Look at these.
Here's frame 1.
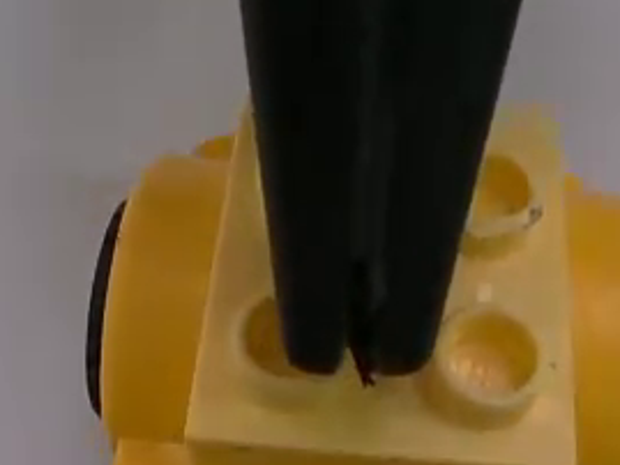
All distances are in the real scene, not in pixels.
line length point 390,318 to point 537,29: 10.2 centimeters
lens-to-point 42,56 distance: 14.7 centimeters
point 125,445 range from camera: 8.9 centimeters
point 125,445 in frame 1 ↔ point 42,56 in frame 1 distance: 8.1 centimeters
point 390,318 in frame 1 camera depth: 6.7 centimeters
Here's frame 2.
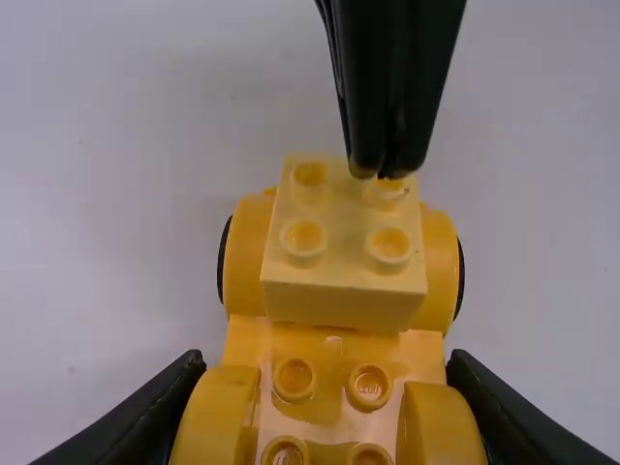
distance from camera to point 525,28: 20.3 centimeters
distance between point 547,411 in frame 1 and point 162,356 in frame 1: 3.6 centimeters
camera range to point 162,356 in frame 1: 8.6 centimeters
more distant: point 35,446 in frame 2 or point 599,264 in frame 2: point 599,264 in frame 2
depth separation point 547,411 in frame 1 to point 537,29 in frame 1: 8.2 centimeters
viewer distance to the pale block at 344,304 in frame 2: 7.5 centimeters
